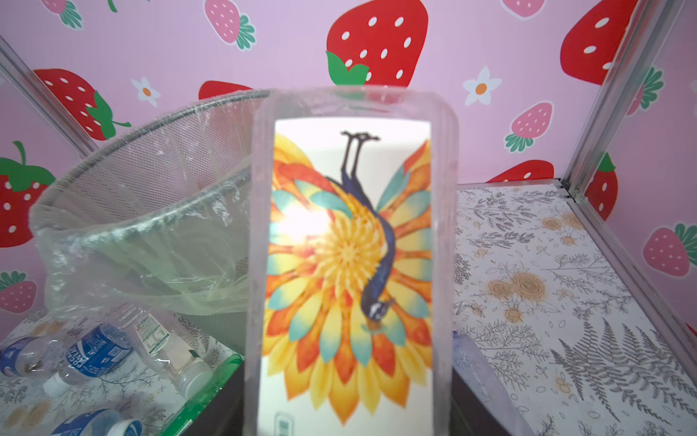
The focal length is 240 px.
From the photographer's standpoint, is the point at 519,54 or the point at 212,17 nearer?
the point at 519,54

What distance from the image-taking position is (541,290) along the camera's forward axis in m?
0.357

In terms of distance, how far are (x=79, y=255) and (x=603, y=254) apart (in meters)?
0.620

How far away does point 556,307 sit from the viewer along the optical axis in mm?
338

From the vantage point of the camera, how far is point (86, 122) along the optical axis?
0.653 meters

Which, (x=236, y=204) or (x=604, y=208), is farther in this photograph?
(x=604, y=208)

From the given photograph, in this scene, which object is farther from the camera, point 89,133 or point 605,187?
point 89,133

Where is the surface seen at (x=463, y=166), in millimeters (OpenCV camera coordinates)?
(269, -97, 552)

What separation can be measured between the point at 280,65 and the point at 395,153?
51.7 cm

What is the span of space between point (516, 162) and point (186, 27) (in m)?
0.716

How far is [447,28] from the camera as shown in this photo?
0.402m

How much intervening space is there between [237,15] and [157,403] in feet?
1.991

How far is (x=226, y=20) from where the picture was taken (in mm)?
452

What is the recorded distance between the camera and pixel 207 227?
17.7cm

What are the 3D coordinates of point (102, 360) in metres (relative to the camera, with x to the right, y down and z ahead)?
(-0.376, 0.216, 0.380)

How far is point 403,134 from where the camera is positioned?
0.061m

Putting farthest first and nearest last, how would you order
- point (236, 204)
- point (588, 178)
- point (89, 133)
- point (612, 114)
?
point (89, 133) > point (588, 178) > point (612, 114) > point (236, 204)

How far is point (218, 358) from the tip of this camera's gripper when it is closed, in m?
0.385

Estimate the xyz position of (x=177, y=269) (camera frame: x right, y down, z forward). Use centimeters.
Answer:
(-12.8, 4.1, 18.7)

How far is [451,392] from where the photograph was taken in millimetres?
66

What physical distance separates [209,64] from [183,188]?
292mm

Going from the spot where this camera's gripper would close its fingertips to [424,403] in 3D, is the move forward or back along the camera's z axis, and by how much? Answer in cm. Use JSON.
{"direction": "back", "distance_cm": 4.0}

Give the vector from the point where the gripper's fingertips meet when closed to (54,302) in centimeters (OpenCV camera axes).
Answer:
(-18.8, 0.5, 6.5)

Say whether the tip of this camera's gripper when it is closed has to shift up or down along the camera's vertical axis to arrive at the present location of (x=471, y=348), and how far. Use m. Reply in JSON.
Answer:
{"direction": "down", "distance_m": 0.116}

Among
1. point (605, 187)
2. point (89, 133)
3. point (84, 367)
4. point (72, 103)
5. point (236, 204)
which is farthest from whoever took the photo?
point (89, 133)

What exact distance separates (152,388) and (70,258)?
1.066 feet

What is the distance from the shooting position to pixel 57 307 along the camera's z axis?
6.32 inches
